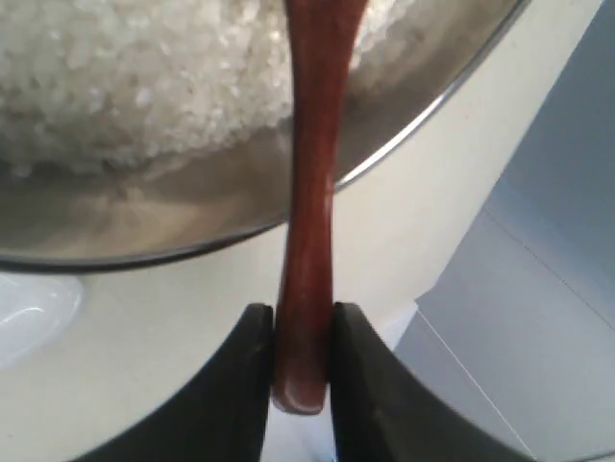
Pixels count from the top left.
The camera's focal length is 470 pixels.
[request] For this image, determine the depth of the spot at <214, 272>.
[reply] Estimated at 0.260 m.
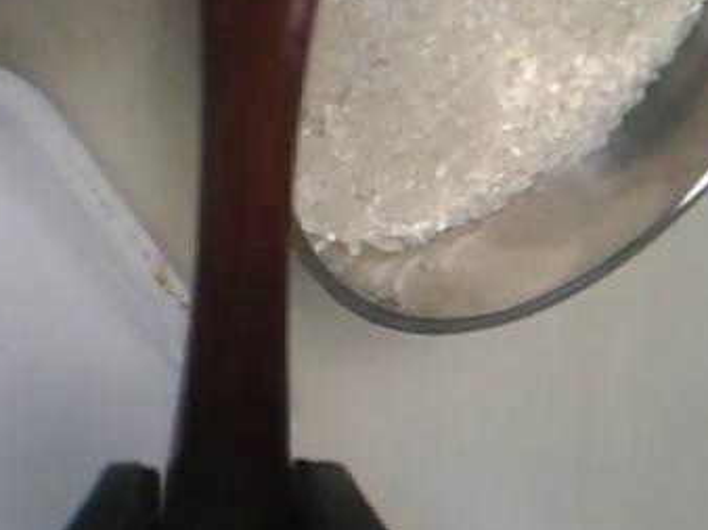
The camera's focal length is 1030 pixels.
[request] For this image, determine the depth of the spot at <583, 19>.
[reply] Estimated at 0.226 m.
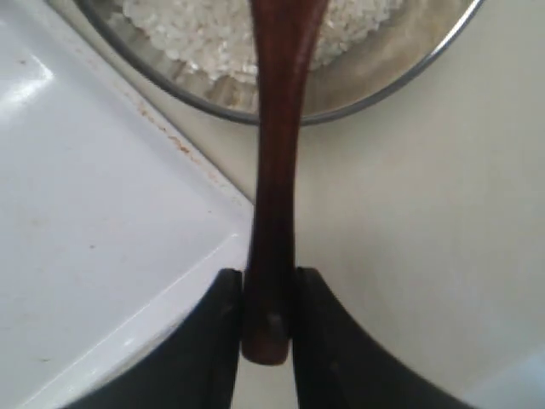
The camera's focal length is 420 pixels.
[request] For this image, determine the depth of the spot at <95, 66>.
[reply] Estimated at 0.161 m.
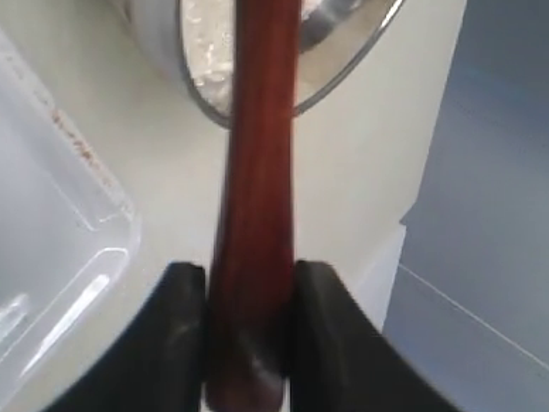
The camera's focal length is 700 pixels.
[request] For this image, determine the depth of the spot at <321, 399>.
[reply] Estimated at 0.087 m.
